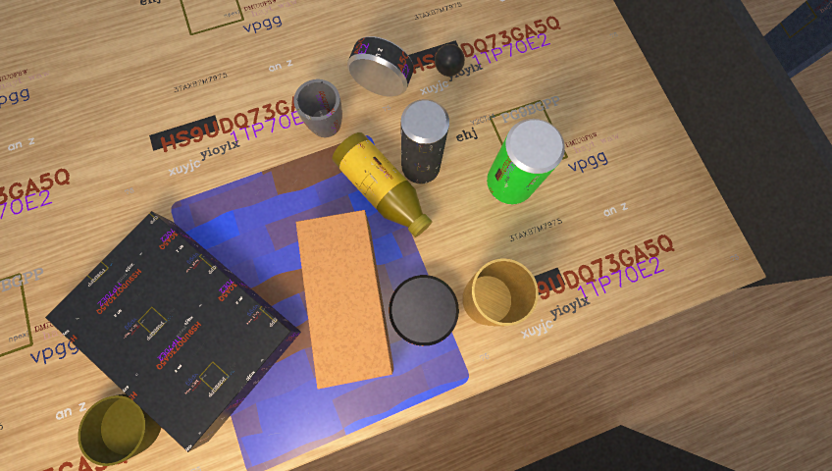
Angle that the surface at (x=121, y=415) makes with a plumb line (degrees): 90 degrees
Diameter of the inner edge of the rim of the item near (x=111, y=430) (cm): 6.7 cm
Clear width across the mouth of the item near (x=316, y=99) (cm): 4.9 cm
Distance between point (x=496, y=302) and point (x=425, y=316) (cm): 10.0 cm
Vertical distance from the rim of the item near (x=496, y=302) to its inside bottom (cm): 9.7 cm
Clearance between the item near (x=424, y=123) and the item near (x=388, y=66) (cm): 7.2 cm
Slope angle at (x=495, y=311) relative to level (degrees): 0 degrees
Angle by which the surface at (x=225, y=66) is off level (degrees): 0 degrees
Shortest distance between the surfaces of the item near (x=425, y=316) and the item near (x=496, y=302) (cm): 0.8 cm
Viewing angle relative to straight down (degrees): 13 degrees
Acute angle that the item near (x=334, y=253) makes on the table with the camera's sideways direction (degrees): 79 degrees
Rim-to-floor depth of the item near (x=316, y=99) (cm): 5.7 cm
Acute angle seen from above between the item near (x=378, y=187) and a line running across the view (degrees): 48 degrees
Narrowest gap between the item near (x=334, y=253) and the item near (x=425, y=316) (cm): 0.6 cm
